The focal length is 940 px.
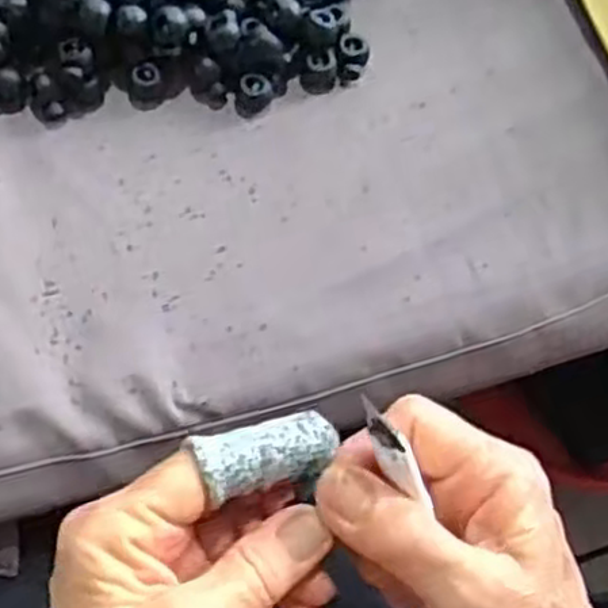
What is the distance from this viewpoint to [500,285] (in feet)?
1.250

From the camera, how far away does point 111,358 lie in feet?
1.200

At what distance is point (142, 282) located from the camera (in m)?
0.379

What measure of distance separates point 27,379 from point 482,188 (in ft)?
0.662

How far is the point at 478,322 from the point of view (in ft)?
1.233

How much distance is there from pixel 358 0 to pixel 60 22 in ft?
0.428

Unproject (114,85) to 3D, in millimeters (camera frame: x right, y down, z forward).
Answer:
(-81, -93, 409)

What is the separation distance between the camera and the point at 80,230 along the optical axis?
1.266 ft

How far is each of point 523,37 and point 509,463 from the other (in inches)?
8.74

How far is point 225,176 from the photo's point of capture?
397 mm

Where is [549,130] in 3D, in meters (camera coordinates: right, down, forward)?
(0.107, -0.075, 0.411)

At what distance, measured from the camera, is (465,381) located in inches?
14.83

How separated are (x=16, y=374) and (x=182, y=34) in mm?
154

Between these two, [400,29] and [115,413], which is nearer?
[115,413]

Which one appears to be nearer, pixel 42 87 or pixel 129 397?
pixel 129 397

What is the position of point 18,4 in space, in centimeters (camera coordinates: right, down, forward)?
(-11.6, -12.1, 39.3)

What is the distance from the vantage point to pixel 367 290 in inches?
14.95

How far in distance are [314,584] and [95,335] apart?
138 mm

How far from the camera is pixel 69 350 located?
0.365 meters

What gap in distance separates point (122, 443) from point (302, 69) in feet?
0.571
